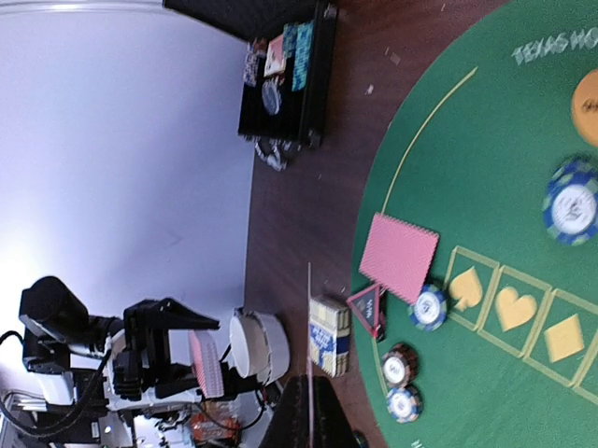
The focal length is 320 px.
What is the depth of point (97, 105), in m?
0.52
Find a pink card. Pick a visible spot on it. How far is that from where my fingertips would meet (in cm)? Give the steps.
Where the fingertips would meet: pixel (308, 391), depth ≈ 9.2 cm
Pink card: pixel (399, 251), depth ≈ 28.5 cm
Ahead = object depth - fingertip depth = 28.5 - 9.2 = 19.3 cm
Right of the fingertips ≈ 8.7 cm
Down from the fingertips ≈ -2.7 cm
Total distance = √(ahead² + right² + down²) = √(19.3² + 8.7² + (-2.7)²) = 21.3 cm
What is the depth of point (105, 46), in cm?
49.1
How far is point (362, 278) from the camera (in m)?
0.34
